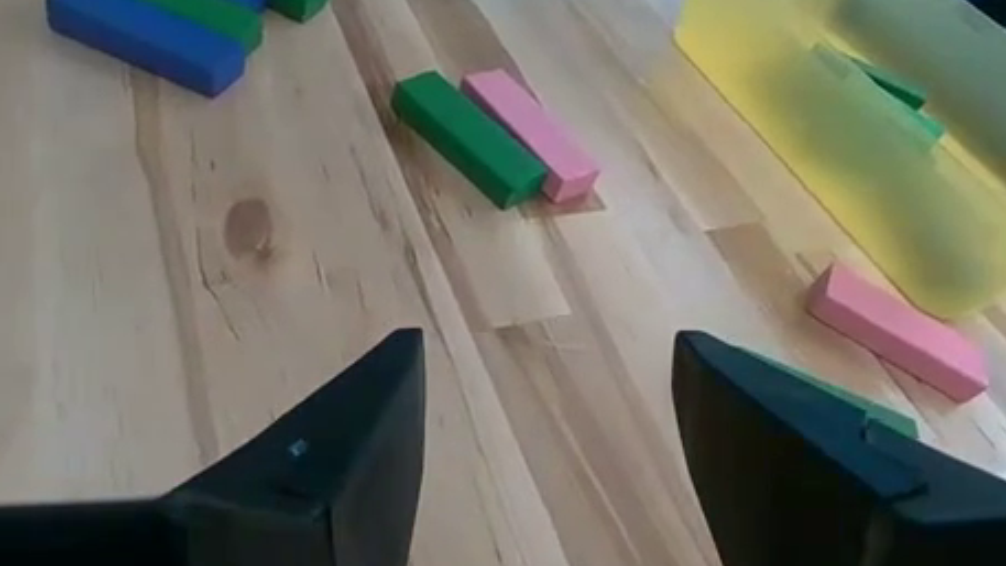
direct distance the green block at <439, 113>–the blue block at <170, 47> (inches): 4.4
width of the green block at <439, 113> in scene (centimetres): 2.7
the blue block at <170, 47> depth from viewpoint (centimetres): 28.9
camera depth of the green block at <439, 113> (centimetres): 31.3
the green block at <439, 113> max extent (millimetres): 78
